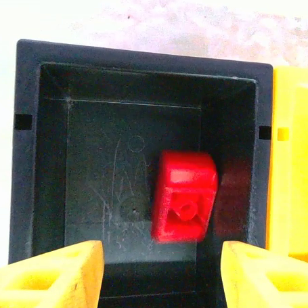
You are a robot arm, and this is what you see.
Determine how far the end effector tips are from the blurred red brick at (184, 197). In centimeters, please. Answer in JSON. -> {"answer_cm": 6.6}
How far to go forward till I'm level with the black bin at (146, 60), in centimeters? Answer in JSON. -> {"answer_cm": 5.8}
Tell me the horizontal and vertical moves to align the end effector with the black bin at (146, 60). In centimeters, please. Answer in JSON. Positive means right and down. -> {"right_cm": -0.8, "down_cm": -5.1}
